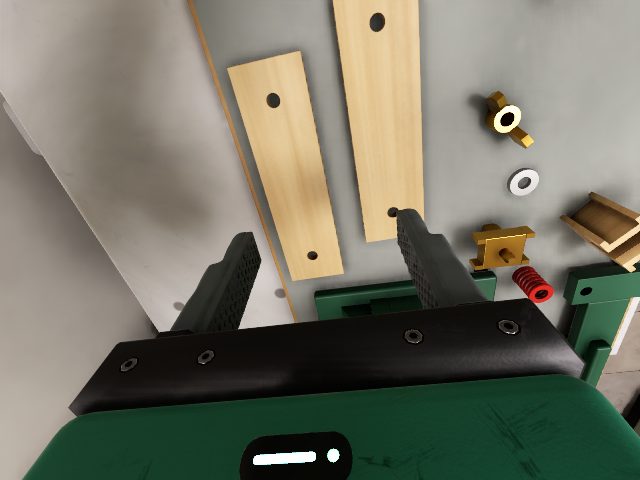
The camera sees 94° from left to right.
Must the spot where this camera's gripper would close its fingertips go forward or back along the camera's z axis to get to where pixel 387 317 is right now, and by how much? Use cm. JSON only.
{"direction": "back", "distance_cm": 8.9}

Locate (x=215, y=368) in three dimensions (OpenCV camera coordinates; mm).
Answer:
(-25, 30, 71)

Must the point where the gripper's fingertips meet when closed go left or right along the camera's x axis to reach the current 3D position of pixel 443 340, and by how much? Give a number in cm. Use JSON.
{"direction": "right", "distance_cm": 2.4}

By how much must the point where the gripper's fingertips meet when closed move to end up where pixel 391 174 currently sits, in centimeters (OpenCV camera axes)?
(5.2, -4.9, 6.6)

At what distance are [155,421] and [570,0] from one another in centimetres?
28.7

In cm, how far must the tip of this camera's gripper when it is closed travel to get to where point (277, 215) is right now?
9.7

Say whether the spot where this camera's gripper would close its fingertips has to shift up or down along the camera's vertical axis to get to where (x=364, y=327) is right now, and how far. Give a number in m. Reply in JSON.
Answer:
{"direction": "down", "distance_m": 0.023}

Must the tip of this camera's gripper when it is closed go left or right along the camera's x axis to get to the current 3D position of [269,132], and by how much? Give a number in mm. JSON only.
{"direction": "left", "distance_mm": 40}

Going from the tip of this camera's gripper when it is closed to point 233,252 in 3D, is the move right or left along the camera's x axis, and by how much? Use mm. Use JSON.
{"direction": "left", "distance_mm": 45}

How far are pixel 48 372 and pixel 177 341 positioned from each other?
0.378 metres

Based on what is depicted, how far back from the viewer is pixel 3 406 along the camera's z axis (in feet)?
0.937

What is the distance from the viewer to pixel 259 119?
0.701 feet

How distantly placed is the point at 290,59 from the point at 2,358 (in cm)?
38.2

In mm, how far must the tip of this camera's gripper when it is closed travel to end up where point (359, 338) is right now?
97

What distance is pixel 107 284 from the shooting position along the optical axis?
0.423m

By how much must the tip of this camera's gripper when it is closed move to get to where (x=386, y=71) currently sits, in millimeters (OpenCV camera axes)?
(41, -108, 32)

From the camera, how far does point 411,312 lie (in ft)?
0.247

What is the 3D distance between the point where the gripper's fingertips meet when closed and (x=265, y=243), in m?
0.136

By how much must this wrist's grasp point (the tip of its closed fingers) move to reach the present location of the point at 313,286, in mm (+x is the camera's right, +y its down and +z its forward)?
(-9, 48, 134)

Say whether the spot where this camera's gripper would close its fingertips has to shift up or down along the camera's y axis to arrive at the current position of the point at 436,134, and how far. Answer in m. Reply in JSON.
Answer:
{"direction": "up", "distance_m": 0.077}
